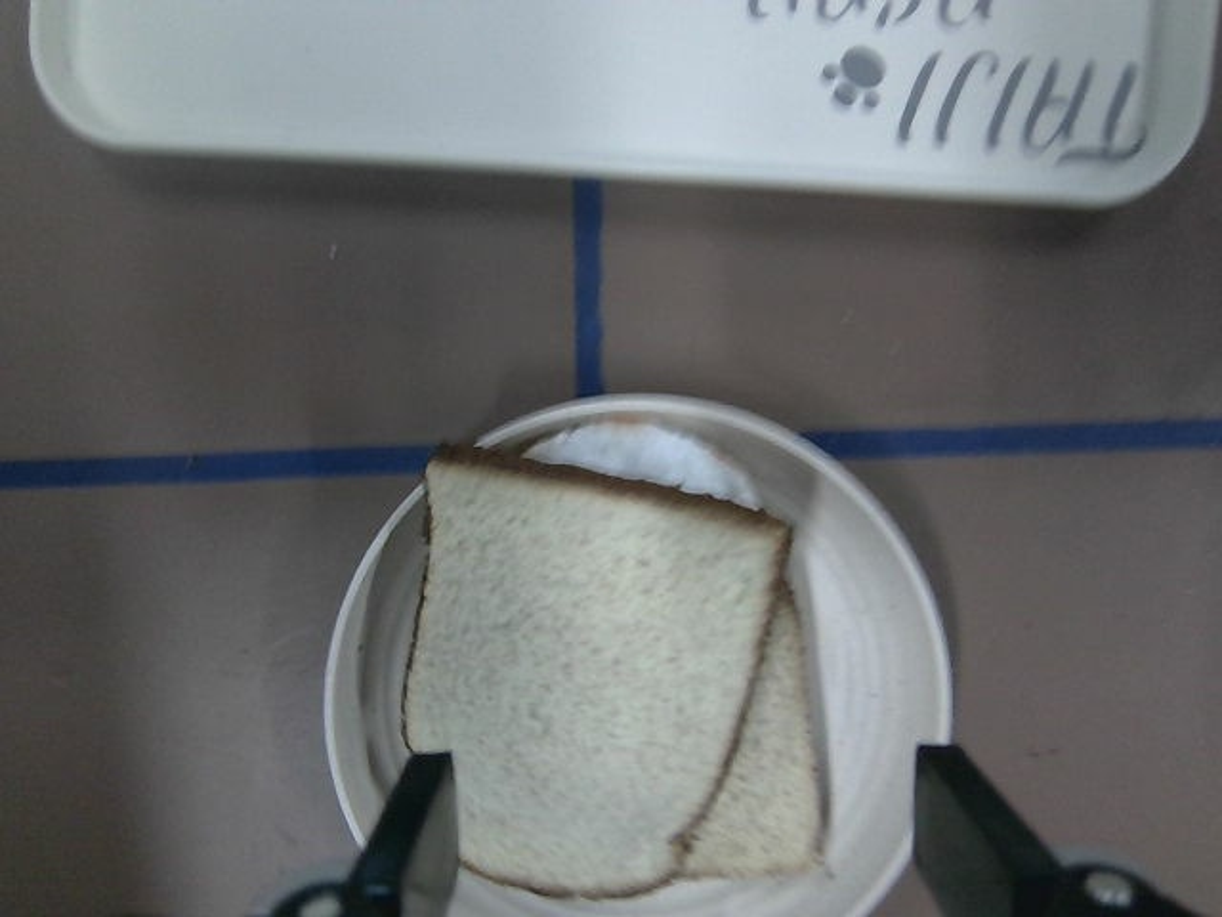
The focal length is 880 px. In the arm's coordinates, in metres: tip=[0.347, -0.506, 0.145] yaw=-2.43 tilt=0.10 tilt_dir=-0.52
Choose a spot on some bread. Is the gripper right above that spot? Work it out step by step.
Bread: at (583, 667)
Going straight down, the gripper lands at: (669, 661)
Offset right in the picture ~ -0.026 m
Offset up in the picture ~ -0.003 m
Picture right, in the arm's axes = (cos(yaw), sin(yaw)) = (cos(-2.43), sin(-2.43)) = (-0.757, -0.653)
Picture up, in the arm's axes = (-sin(yaw), cos(yaw)) = (0.653, -0.757)
Move = offset right * picture right + offset up * picture up = -0.026 * (-0.757, -0.653) + (-0.003) * (0.653, -0.757) = (0.018, 0.019) m
New position = tip + move = (0.347, -0.506) + (0.018, 0.019) = (0.365, -0.487) m
Length of the move = sqrt(0.018**2 + 0.019**2) = 0.026 m
Lined up (within 0.02 m)? 0.026 >= 0.02, so no
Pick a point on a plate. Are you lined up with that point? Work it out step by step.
Plate: at (875, 654)
Going straight down, the gripper lands at: (669, 661)
Offset right in the picture ~ 0.069 m
Offset up in the picture ~ -0.008 m
Picture right, in the arm's axes = (cos(yaw), sin(yaw)) = (cos(-2.43), sin(-2.43)) = (-0.757, -0.653)
Picture up, in the arm's axes = (-sin(yaw), cos(yaw)) = (0.653, -0.757)
Move = offset right * picture right + offset up * picture up = 0.069 * (-0.757, -0.653) + (-0.008) * (0.653, -0.757) = (-0.057, -0.039) m
New position = tip + move = (0.347, -0.506) + (-0.057, -0.039) = (0.290, -0.545) m
Length of the move = sqrt((-0.057)**2 + (-0.039)**2) = 0.069 m
Lined up (within 0.02 m)? 0.069 >= 0.02, so no
